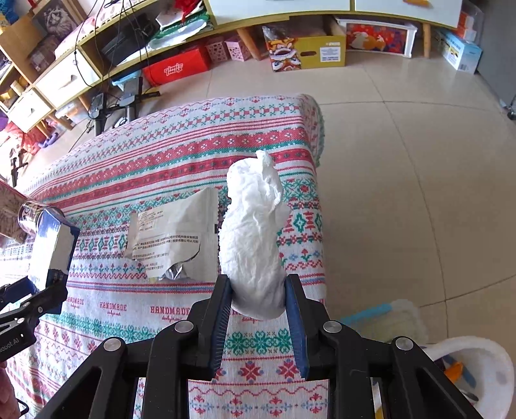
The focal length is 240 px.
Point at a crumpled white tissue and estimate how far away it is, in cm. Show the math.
Pixel: (253, 238)
Edges: (219, 232), (278, 236)
Size in pixels = sqrt((278 - 219)^2 + (236 - 232)^2) = 59 px
Real size: about 2.6 cm
Distance = focal length * real size / size in pixels = 240 * 2.6 / 59 = 10.6 cm
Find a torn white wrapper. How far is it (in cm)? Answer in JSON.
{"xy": [171, 238], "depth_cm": 18.3}
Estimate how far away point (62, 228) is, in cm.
16.4
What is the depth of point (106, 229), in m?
0.229
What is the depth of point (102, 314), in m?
0.189
